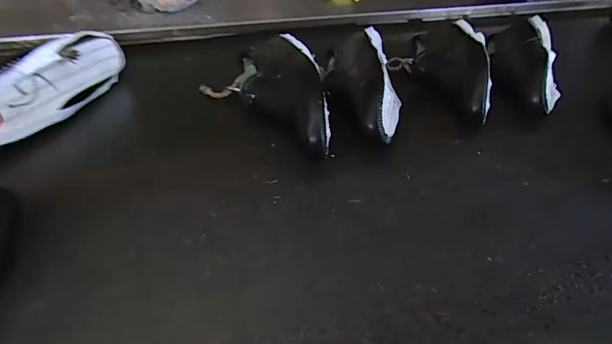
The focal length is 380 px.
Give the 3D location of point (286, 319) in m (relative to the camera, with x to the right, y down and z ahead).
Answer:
(-0.017, 0.127, 0.325)

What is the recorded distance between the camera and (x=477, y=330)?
12.90 inches

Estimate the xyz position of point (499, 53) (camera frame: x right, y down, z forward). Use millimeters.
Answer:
(337, -208, 659)

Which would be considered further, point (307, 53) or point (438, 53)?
point (438, 53)

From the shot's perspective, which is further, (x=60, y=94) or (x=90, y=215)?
(x=60, y=94)

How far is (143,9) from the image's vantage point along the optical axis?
2.327ft

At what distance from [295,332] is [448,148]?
0.336 metres

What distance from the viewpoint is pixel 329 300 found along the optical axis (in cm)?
34.1

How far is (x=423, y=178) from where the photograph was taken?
46.9 cm

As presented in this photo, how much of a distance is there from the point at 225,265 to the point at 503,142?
436mm

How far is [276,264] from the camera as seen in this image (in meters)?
0.363

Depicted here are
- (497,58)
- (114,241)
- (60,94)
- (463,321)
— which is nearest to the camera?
(463,321)

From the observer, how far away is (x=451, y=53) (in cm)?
59.3

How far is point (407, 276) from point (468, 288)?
56 millimetres

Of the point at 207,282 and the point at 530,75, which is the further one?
the point at 530,75

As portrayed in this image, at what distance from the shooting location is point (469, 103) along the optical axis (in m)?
0.523

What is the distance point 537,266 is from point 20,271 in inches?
19.14

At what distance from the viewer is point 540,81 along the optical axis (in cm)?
54.4

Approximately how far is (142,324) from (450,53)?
55.6 centimetres

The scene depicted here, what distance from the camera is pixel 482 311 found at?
34.5 centimetres

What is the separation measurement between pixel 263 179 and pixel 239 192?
36mm

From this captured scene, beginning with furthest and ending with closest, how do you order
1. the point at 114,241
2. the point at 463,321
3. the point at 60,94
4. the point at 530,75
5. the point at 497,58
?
1. the point at 497,58
2. the point at 530,75
3. the point at 60,94
4. the point at 114,241
5. the point at 463,321

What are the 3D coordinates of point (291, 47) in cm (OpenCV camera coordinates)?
(-2.0, -17.8, 53.7)
